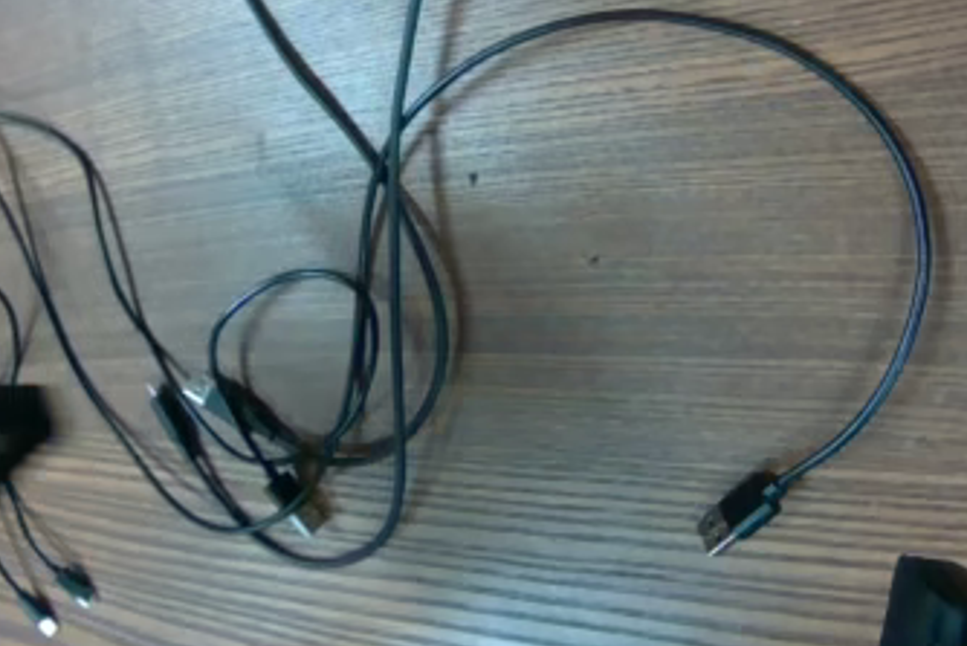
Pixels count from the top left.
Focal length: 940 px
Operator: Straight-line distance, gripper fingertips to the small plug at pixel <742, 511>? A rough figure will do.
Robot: Approximately 23 centimetres
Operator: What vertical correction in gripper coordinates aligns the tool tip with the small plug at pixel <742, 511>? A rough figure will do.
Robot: Down by 13 centimetres
